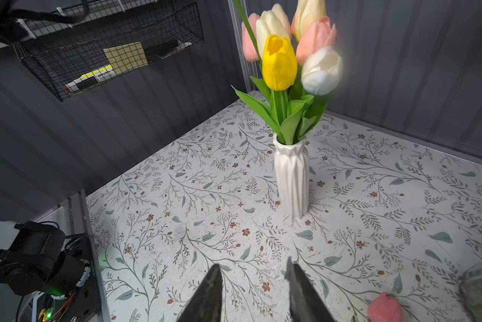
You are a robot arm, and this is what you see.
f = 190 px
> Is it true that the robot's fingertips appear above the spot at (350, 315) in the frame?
Yes.
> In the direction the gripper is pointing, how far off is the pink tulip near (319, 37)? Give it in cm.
~13.3 cm.
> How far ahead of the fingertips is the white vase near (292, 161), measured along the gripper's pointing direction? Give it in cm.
~20.8 cm.
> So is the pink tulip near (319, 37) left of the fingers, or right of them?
Right.
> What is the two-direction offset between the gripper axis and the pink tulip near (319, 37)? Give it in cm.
5.2 cm right / 10.8 cm up.
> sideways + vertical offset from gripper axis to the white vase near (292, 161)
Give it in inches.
2.1 in right / 1.5 in down.
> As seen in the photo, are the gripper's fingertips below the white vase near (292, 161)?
Yes.
